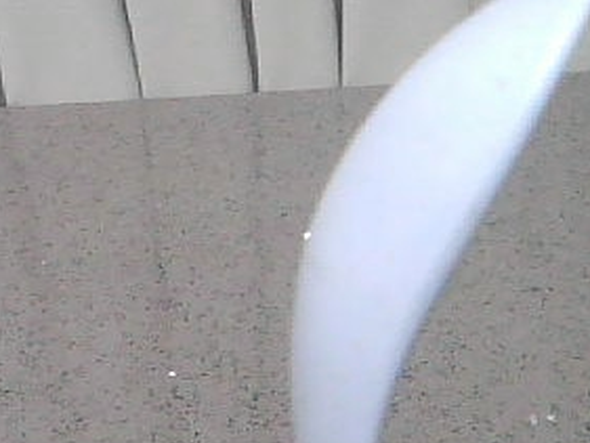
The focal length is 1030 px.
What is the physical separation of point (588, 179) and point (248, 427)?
0.29 m

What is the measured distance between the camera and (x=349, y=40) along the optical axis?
0.73m

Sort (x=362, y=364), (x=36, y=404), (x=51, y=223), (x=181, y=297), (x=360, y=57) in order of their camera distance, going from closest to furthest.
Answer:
(x=362, y=364)
(x=36, y=404)
(x=181, y=297)
(x=51, y=223)
(x=360, y=57)

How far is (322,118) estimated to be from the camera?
2.354ft

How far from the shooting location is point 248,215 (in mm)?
625

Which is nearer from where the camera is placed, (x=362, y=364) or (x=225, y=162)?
(x=362, y=364)

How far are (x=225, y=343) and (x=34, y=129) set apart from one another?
0.27 meters

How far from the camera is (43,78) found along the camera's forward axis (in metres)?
0.74

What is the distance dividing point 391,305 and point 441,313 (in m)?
0.45

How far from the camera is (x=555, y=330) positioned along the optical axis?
52.3cm

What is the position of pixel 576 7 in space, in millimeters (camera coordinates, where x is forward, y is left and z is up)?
(102, -28, 21)

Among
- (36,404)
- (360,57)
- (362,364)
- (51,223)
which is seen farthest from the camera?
(360,57)

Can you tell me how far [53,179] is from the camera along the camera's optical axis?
2.188ft

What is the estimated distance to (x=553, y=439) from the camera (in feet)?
1.51

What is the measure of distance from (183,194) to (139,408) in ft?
0.61

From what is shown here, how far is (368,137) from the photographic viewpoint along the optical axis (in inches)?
4.17

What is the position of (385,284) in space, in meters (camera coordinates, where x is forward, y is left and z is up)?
(0.100, -0.009, -0.006)

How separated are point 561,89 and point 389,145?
66.5cm

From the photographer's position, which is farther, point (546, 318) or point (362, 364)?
point (546, 318)

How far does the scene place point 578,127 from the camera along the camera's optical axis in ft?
2.28

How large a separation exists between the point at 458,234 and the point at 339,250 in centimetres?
1.2

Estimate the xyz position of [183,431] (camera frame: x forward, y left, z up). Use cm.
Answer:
(47.8, 5.2, -9.8)

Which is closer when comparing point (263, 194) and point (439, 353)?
point (439, 353)
